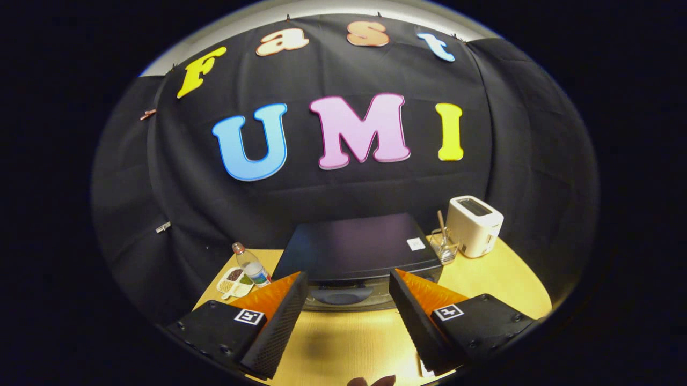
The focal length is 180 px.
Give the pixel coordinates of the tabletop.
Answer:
(343, 343)

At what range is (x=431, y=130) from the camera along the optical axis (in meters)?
0.632

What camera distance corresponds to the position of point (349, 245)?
1.211ft

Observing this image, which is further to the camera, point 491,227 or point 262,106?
point 262,106

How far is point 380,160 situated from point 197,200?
83.0 centimetres

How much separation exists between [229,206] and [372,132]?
69.1 cm

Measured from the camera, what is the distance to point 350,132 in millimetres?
605

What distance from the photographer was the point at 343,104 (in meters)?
0.561

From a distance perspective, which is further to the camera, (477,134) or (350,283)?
(477,134)

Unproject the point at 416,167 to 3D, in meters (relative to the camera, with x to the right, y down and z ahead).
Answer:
(0.284, -0.155, 0.683)

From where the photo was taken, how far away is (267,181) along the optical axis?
63.4 centimetres

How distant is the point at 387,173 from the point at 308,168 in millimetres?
305

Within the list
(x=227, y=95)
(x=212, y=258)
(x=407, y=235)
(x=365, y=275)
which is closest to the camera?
(x=365, y=275)

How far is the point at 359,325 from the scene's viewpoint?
322 mm

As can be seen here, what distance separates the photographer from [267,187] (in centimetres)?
64.3

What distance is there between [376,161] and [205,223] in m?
0.857

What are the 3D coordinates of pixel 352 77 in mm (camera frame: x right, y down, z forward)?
(15, -545, 521)

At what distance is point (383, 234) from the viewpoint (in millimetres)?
397

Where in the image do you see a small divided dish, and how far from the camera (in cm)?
(234, 282), 44.1 cm
